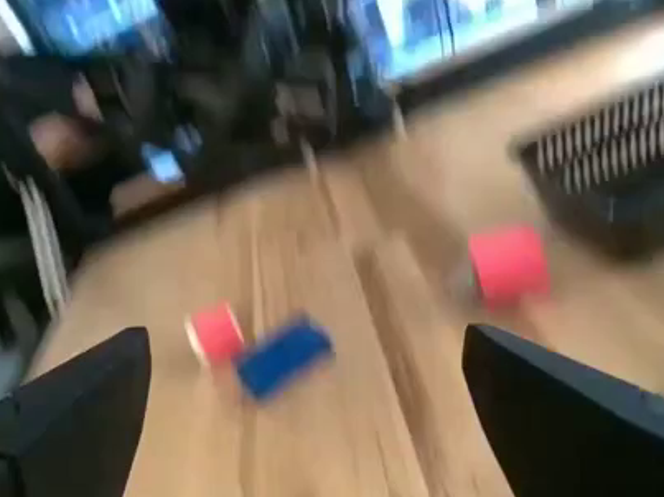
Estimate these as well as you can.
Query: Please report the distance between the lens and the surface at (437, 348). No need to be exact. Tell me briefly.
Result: From the viewpoint of this photo, the surface at (437, 348) is 13 in away.
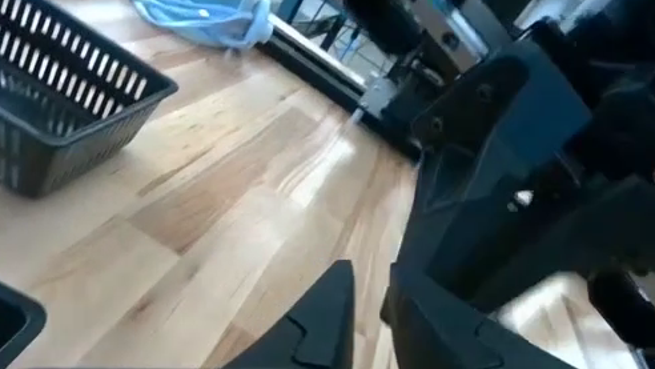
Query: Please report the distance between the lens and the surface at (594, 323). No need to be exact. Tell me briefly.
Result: From the viewpoint of this photo, the surface at (594, 323) is 20 in away.
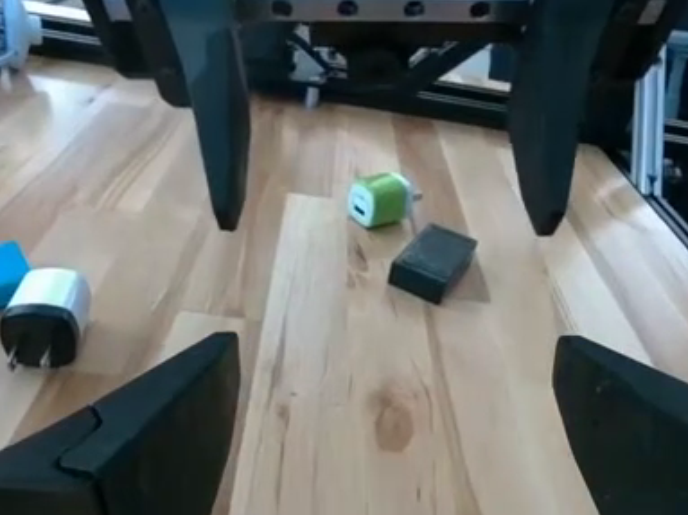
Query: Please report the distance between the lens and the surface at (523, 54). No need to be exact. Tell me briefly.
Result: From the viewpoint of this photo, the surface at (523, 54) is 6 in away.
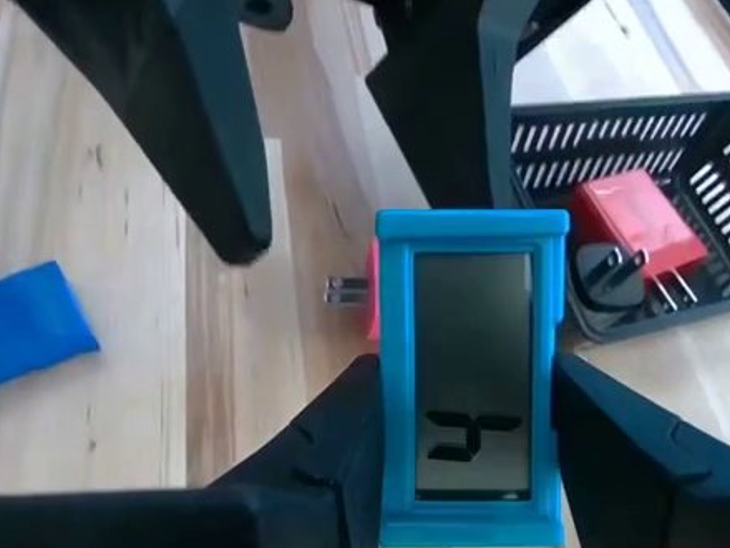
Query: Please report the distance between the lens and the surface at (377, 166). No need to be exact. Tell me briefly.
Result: From the viewpoint of this photo, the surface at (377, 166) is 11 in away.
